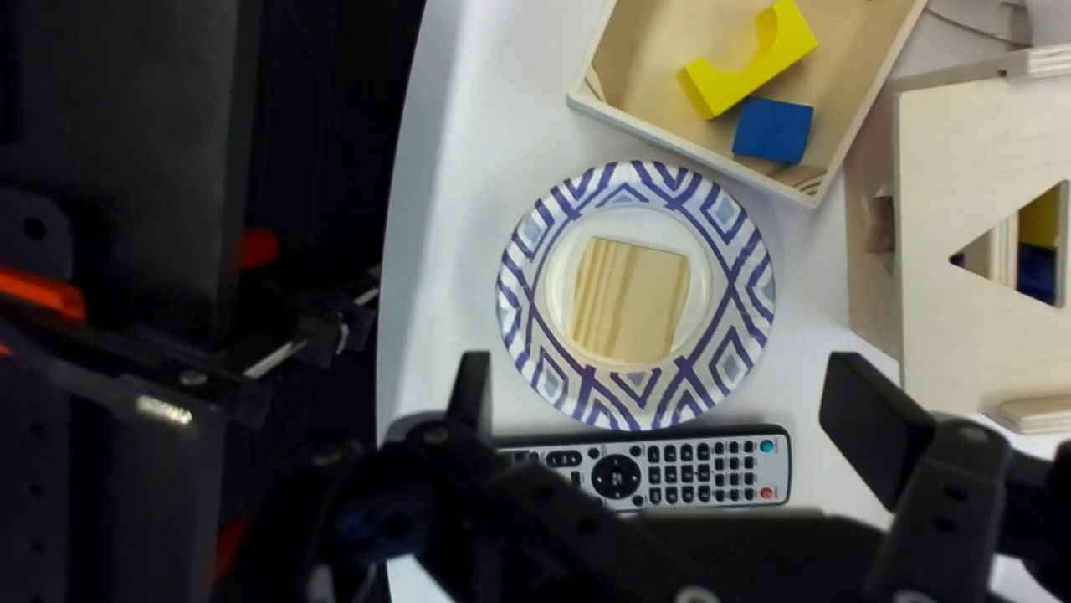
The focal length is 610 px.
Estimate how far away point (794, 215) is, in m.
0.350
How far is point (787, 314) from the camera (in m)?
0.362
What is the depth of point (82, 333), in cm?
21.1
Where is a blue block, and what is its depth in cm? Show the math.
Position in the image: (775, 131)
Edge pixels: (736, 123), (808, 137)
Size in pixels = √((808 − 736)² + (137 − 123)²) = 73 px
Actual size ≈ 3.7 cm
Depth = focal length × actual size / size in pixels = 610 × 3.7 / 73 = 30.9 cm
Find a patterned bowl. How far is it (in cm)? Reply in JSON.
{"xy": [521, 294], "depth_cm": 34.6}
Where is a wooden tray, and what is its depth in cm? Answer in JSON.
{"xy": [658, 42], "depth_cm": 33.1}
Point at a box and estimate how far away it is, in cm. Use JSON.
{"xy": [938, 335], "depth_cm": 23.5}
